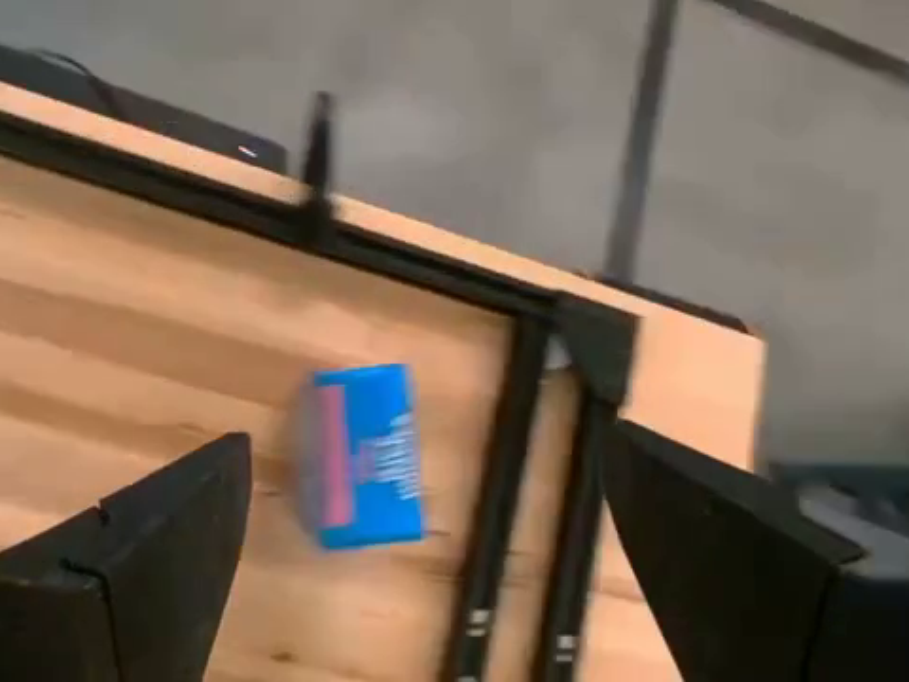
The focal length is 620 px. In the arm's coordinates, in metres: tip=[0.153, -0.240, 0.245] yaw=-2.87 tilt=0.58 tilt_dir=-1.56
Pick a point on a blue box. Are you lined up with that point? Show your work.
Blue box: at (362, 504)
Going straight down, the gripper lands at: (341, 456)
Error right in the image ~ 0.008 m
Error up in the image ~ -0.019 m
Image right, in the arm's axes = (cos(yaw), sin(yaw)) = (cos(-2.87), sin(-2.87)) = (-0.963, -0.268)
Image up, in the arm's axes = (-sin(yaw), cos(yaw)) = (0.268, -0.963)
Move = error right * image right + error up * image up = 0.008 * (-0.963, -0.268) + (-0.019) * (0.268, -0.963) = (-0.013, 0.016) m
Target = tip + move = (0.153, -0.240) + (-0.013, 0.016) = (0.140, -0.224) m
Length of the move = sqrt((-0.013)**2 + 0.016**2) = 0.021 m
Lined up (within 0.02 m)? 0.021 >= 0.02, so no
